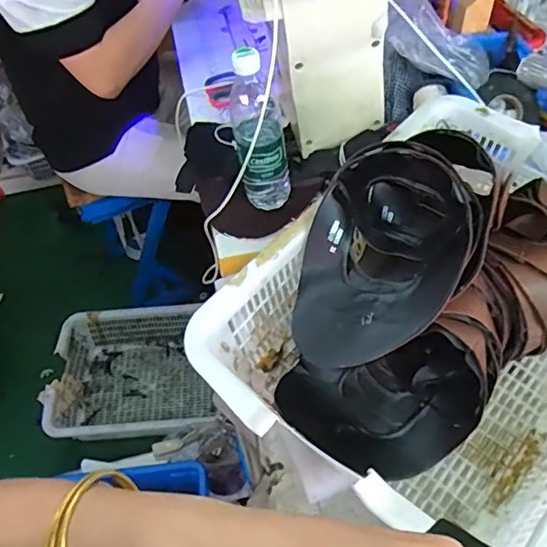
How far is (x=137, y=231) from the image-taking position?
1577 mm

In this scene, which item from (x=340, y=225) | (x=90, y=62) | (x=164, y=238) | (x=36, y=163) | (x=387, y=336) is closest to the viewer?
(x=387, y=336)

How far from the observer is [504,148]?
2.150 feet

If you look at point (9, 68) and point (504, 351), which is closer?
point (504, 351)

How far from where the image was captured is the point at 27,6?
0.871 m

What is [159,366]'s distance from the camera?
1.459m

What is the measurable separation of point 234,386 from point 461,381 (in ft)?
0.757

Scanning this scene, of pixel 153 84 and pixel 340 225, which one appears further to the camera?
pixel 153 84

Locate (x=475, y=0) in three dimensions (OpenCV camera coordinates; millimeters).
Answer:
(317, -429, 866)

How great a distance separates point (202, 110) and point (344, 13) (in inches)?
14.70

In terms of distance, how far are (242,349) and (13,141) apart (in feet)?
4.606

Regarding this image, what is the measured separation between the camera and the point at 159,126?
1136 mm

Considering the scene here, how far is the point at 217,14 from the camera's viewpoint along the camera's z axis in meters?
1.200

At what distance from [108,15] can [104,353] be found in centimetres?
86.1

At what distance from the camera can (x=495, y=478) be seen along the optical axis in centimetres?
53.4

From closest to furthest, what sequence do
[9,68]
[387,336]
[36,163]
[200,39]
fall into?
[387,336], [9,68], [200,39], [36,163]

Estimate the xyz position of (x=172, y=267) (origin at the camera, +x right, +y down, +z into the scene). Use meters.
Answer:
(-0.275, -0.016, 1.504)

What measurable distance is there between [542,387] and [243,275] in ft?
1.123

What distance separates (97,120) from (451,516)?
0.885 meters

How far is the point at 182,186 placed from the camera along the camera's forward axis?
878 millimetres

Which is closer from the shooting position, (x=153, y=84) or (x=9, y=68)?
(x=9, y=68)

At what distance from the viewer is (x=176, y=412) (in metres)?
1.402

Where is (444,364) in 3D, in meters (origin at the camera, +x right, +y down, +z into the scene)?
(0.178, 0.095, 0.574)
